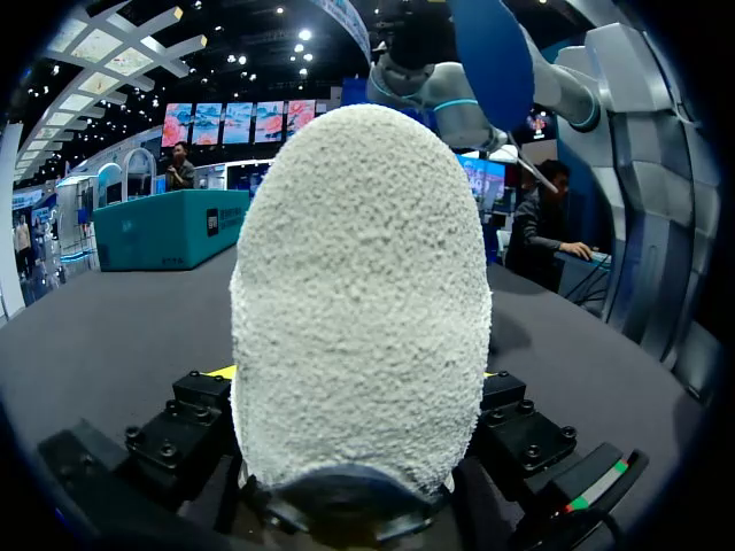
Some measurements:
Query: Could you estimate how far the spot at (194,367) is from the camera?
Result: 14.0 centimetres.
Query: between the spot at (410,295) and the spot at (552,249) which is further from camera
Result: The spot at (552,249).
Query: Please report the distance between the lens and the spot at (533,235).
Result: 109.4 centimetres.
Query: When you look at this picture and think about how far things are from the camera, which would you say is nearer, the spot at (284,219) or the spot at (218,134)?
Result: The spot at (284,219).
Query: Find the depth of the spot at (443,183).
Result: 5.3 centimetres.
